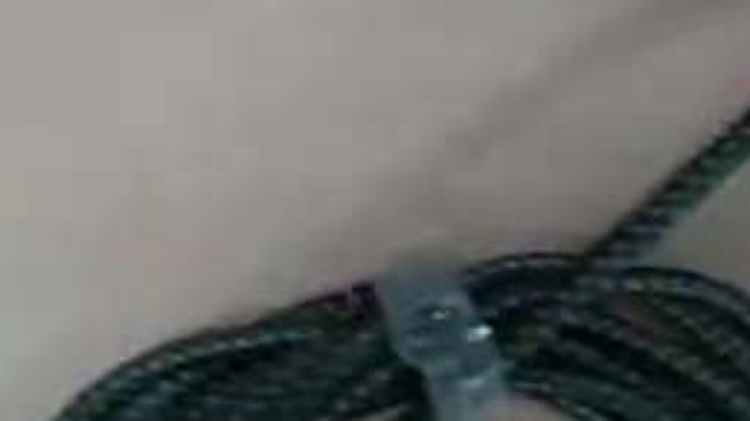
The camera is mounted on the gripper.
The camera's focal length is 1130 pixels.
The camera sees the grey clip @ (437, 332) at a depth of 166 millimetres.
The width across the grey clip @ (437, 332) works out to 13 millimetres.
